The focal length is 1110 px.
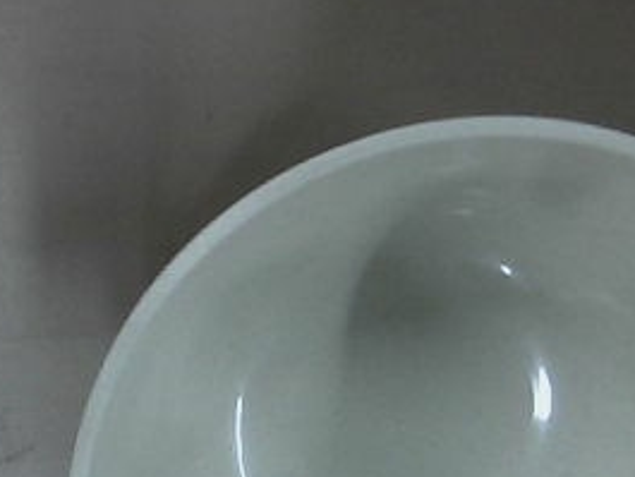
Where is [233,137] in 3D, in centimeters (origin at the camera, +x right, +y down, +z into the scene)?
(-1.9, -2.3, 25.6)

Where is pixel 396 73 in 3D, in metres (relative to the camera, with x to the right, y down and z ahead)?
(0.018, -0.038, 0.259)

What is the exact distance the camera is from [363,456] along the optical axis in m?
0.274

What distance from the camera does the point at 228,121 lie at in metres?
0.255

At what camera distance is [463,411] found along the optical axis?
27.6 centimetres

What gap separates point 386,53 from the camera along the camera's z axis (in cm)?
25.8

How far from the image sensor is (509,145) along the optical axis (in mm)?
200

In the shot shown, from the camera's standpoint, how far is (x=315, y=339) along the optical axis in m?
0.267

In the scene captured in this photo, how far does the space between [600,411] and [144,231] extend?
0.382 ft

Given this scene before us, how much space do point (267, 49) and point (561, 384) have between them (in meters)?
0.107

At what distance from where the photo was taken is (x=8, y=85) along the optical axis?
246mm

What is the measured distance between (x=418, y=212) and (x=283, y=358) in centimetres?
4.7

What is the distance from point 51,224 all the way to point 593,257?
12.2cm

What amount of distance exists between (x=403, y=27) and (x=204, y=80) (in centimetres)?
4.6

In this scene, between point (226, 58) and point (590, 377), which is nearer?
point (226, 58)

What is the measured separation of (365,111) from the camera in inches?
10.21

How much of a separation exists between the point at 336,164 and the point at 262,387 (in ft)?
0.306

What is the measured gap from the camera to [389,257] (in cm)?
26.6

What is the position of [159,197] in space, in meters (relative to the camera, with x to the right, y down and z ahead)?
(-0.037, -0.010, 0.256)
